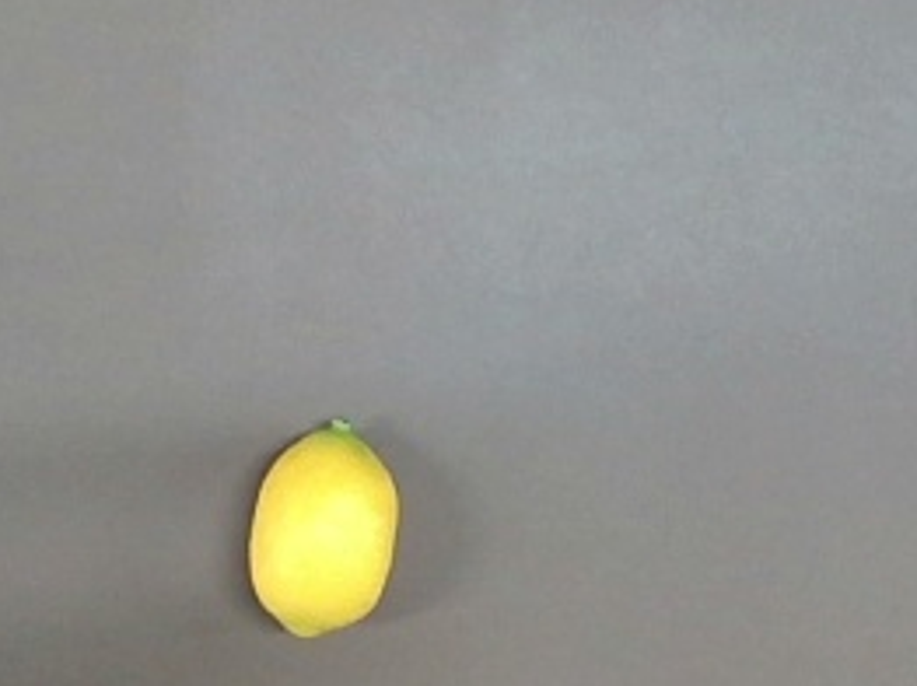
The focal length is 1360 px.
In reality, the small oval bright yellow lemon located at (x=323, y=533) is 6 cm wide.
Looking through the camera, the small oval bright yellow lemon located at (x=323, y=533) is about 55 cm away.
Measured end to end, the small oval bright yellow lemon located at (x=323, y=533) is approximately 9 cm.
